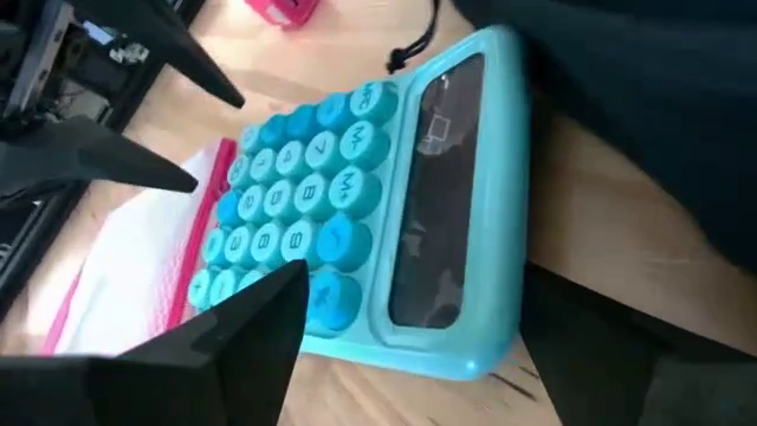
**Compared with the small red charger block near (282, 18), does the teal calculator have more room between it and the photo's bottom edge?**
no

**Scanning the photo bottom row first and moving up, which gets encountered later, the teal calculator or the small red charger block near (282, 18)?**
the small red charger block

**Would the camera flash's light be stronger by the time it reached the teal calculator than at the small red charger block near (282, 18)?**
yes

